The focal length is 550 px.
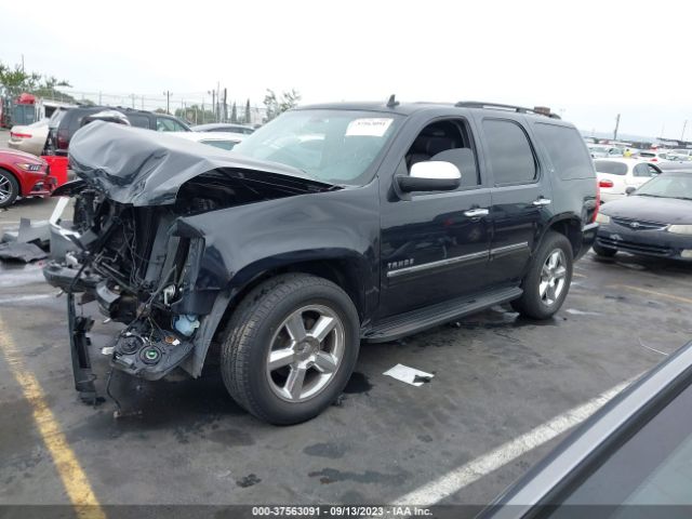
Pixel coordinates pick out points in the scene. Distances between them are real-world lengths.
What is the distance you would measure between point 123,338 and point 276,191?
1138 millimetres

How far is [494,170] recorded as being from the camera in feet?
14.4

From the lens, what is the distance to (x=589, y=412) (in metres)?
3.56

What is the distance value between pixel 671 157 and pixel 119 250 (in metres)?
38.4

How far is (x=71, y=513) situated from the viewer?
94.2 inches

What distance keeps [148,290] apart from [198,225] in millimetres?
559

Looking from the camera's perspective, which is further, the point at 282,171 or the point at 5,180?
the point at 5,180

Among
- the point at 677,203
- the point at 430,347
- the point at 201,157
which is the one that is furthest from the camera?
the point at 677,203

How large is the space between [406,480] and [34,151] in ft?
49.3

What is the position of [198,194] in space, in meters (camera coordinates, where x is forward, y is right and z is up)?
(3.08, -0.83, 0.37)

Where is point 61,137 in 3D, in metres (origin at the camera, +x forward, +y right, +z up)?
(11.65, -6.02, 2.57)

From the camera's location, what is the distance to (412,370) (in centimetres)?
404

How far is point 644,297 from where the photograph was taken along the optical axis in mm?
6590

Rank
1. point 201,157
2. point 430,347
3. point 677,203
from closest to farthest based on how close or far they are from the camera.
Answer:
point 201,157
point 430,347
point 677,203

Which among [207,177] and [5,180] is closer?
[207,177]

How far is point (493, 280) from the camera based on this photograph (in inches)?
179

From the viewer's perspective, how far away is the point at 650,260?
9195 mm

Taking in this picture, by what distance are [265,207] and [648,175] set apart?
14440 millimetres

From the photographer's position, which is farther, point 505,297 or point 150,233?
point 505,297

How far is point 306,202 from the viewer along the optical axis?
10.2ft

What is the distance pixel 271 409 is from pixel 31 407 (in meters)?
1.45

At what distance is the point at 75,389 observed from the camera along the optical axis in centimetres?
344

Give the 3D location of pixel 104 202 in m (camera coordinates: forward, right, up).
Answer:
(3.69, -1.62, 0.38)
